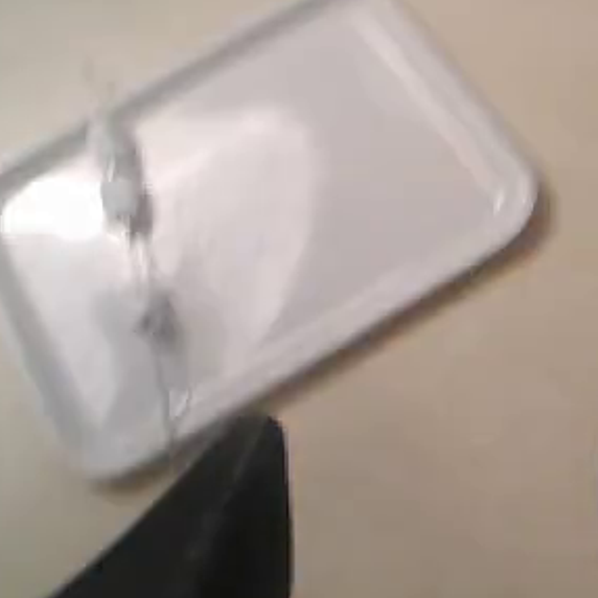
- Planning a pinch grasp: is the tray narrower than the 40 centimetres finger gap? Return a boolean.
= True
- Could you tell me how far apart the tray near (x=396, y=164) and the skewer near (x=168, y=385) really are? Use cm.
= 15.0
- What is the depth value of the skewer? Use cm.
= 48.2
